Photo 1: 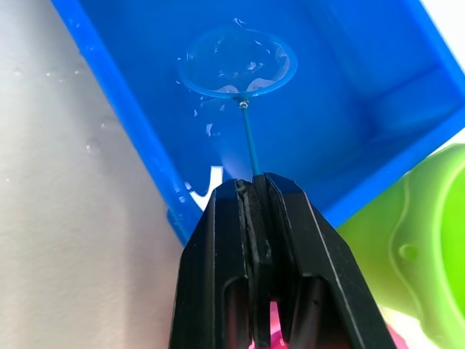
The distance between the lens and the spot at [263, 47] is 184 mm.
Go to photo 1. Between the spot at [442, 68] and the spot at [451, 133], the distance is 42 mm.
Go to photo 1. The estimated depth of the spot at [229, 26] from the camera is 204 mm.
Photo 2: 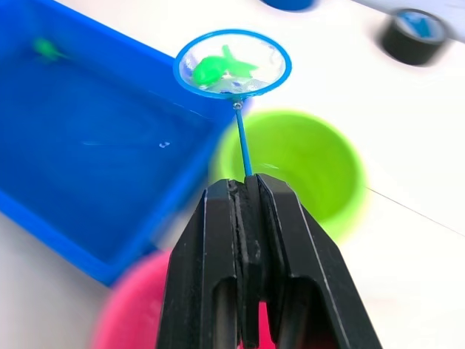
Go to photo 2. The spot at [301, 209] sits 70 mm from the camera.
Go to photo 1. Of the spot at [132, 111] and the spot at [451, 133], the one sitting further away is the spot at [451, 133].
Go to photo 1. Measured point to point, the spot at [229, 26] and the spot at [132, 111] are 125 mm apart.
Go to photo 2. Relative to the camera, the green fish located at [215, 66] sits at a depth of 203 mm.
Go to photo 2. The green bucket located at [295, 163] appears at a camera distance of 260 mm.
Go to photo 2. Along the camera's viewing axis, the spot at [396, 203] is 298 mm out.
